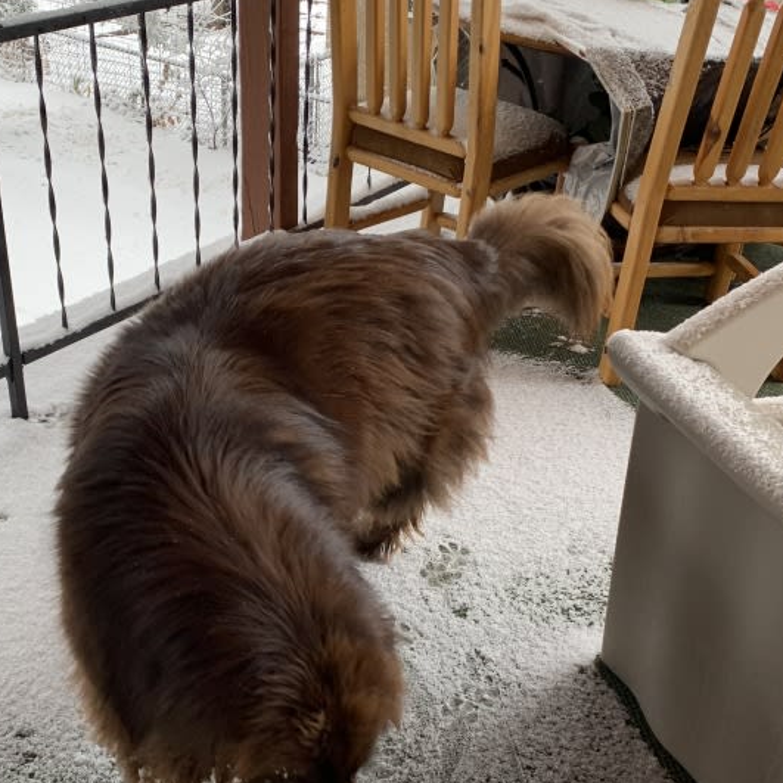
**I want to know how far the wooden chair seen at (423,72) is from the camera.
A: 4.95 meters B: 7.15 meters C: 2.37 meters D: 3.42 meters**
D: 3.42 meters

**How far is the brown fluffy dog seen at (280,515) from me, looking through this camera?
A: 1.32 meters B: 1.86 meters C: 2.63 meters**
B: 1.86 meters

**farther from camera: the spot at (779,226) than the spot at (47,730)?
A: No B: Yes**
B: Yes

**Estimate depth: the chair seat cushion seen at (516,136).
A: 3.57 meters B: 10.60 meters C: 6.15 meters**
A: 3.57 meters

